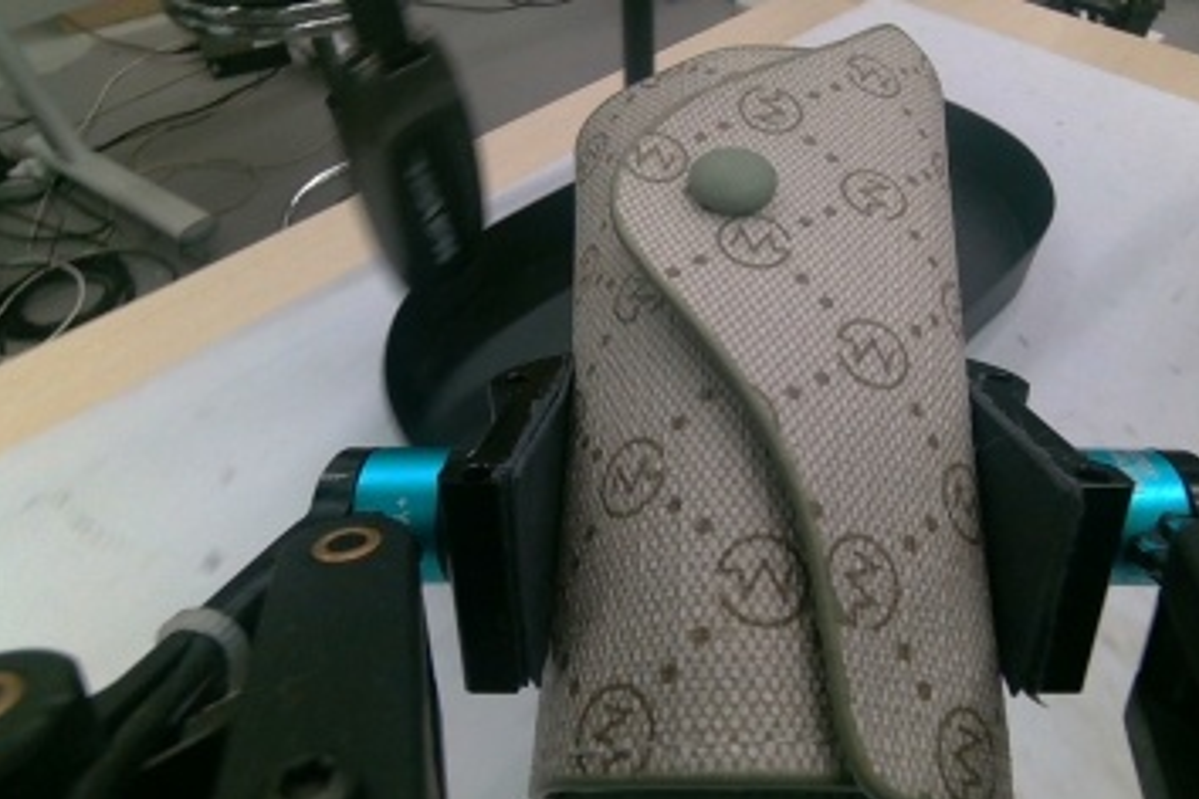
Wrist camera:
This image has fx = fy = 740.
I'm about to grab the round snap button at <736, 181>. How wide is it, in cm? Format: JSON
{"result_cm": 1.1}
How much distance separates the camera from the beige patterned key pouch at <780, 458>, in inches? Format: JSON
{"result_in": 3.1}
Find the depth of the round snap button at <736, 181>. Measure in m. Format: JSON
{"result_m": 0.092}
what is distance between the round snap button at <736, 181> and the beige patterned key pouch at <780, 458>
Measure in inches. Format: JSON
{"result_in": 1.4}
